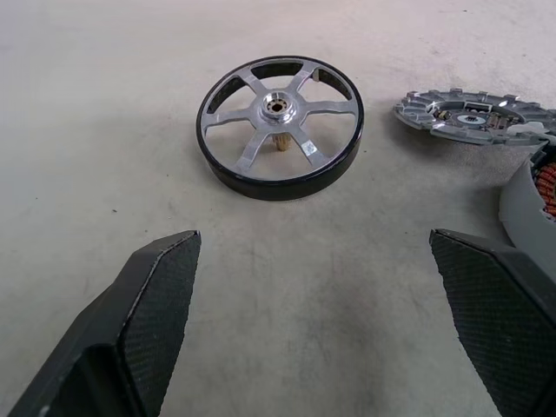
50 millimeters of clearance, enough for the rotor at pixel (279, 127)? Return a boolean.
False

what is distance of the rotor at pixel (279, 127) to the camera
Around 147 millimeters.

